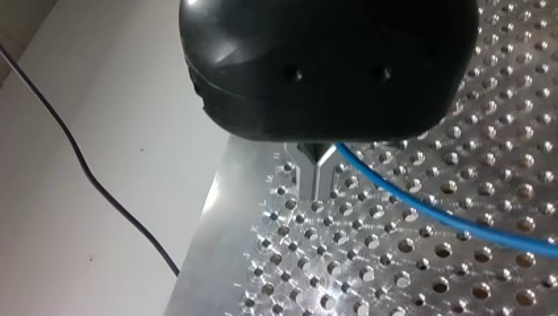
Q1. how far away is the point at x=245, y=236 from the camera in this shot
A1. 28.1 cm

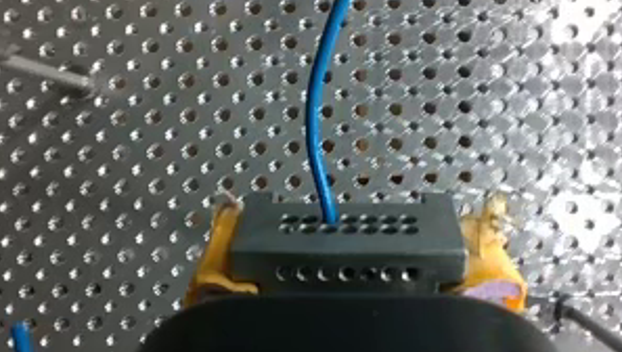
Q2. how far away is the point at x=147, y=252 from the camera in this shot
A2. 37.7 cm

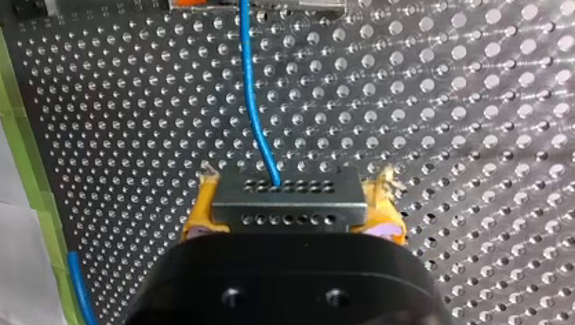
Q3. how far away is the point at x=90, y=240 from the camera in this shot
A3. 50.0 cm

